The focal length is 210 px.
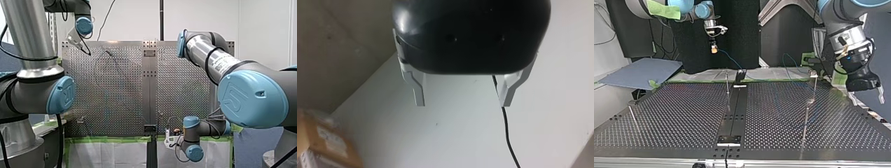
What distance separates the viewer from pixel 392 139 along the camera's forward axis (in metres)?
1.46

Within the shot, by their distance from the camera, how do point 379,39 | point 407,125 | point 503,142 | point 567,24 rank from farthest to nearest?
point 379,39
point 407,125
point 503,142
point 567,24

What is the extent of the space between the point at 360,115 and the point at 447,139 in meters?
0.94

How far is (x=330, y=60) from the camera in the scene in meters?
1.83

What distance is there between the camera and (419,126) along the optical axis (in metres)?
1.43

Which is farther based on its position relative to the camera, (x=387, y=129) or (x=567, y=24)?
(x=387, y=129)

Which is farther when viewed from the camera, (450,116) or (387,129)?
(387,129)

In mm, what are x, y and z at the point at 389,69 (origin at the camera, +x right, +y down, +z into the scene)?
(-578, -206, 2094)

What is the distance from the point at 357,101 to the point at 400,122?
69.4 cm

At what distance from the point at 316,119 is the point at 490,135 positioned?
1.21 metres

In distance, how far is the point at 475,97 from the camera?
1.36 meters

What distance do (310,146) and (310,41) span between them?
0.94 m

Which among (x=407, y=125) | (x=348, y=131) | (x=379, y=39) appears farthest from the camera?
(x=379, y=39)

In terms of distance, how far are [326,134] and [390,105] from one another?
48.7 cm

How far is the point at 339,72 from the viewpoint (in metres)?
1.94

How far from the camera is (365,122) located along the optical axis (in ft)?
5.68

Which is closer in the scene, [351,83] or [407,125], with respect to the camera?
[407,125]

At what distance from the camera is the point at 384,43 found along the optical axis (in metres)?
2.10

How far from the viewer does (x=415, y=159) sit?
1.28 metres

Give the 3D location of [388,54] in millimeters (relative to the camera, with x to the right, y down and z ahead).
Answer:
(-610, -373, 2183)

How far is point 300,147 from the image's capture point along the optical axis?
1124 mm

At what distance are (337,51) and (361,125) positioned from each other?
67.5 centimetres

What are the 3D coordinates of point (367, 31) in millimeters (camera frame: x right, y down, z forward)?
(-723, -533, 1935)
